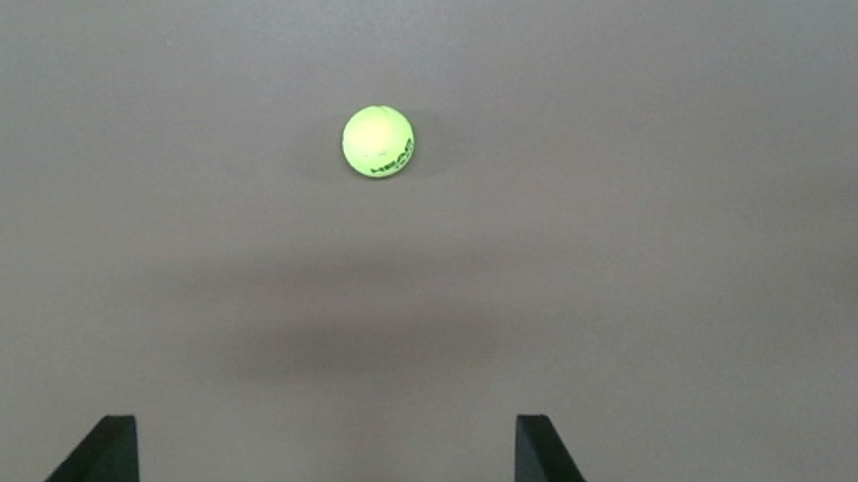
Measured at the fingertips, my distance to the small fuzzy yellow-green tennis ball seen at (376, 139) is 0.43m.
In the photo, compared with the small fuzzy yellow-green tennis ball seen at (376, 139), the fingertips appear lower.
